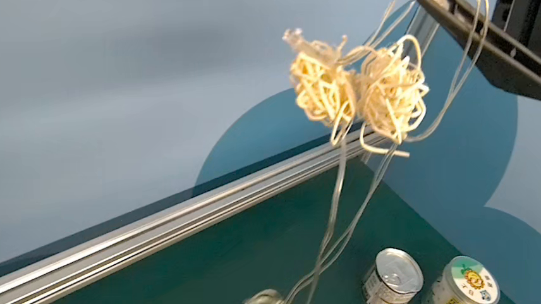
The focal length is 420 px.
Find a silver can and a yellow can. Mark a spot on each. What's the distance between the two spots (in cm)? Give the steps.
Silver can: at (394, 281), depth ≈ 59.7 cm
Yellow can: at (465, 291), depth ≈ 59.9 cm
Gap across the image ≈ 10.2 cm
Depth gap = 59.9 - 59.7 = 0.2 cm
Straight-line distance = sqrt(gap across the image^2 + depth gap^2) = sqrt(10.2^2 + 0.2^2) = 10.2 cm
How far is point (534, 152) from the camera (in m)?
0.68
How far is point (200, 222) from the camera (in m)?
0.57
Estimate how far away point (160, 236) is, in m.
0.53
